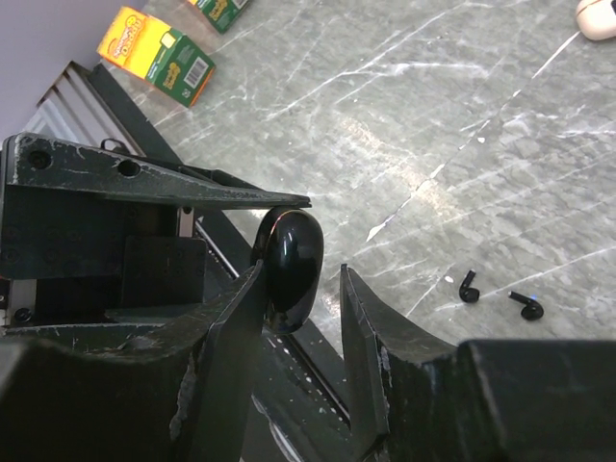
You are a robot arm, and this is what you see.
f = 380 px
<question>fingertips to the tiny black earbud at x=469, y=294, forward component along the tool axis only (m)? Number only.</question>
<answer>0.097</answer>
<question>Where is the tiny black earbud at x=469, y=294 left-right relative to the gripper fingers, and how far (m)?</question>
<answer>0.147 right</answer>
